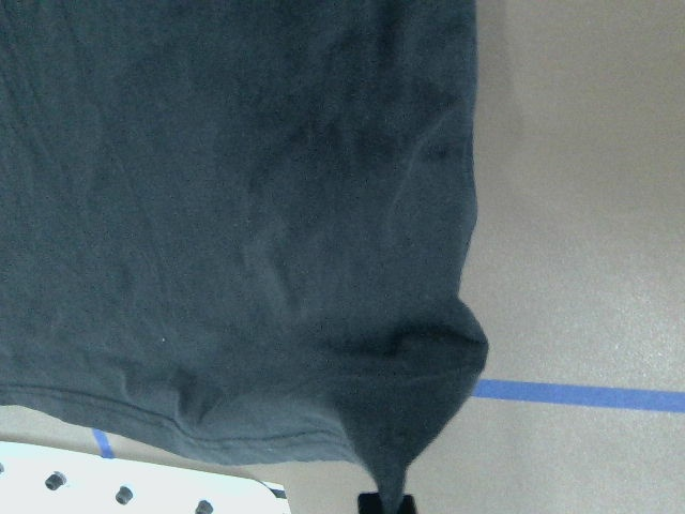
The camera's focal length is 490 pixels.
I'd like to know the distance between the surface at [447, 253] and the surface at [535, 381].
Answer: 7.0 cm.
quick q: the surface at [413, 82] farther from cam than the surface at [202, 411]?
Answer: Nope.
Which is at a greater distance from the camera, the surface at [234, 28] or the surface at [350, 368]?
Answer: The surface at [350, 368].
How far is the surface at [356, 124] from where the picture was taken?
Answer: 18.6 cm.
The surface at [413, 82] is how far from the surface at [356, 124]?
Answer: 2.6 cm.
